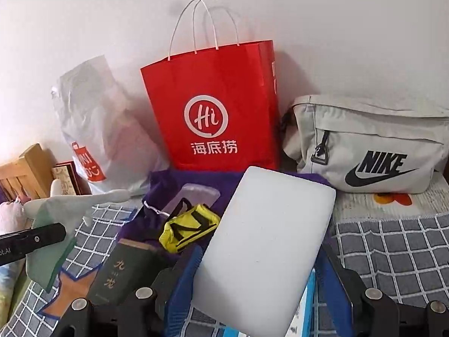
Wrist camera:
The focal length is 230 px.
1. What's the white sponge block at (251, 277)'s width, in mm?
Probably around 48 mm.
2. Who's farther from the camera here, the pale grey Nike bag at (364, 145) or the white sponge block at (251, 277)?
The pale grey Nike bag is deeper.
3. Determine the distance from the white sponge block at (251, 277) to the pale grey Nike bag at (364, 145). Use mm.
Approximately 345 mm.
